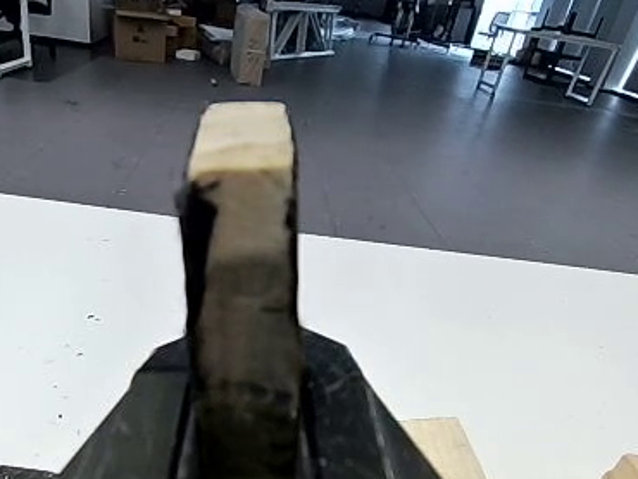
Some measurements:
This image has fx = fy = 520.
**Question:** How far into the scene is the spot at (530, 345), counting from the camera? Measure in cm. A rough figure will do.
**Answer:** 32

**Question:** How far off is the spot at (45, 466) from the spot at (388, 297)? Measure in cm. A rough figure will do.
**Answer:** 23

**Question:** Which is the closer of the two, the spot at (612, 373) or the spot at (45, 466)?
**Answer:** spot at (45, 466)

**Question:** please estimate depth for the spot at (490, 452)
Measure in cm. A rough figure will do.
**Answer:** 23

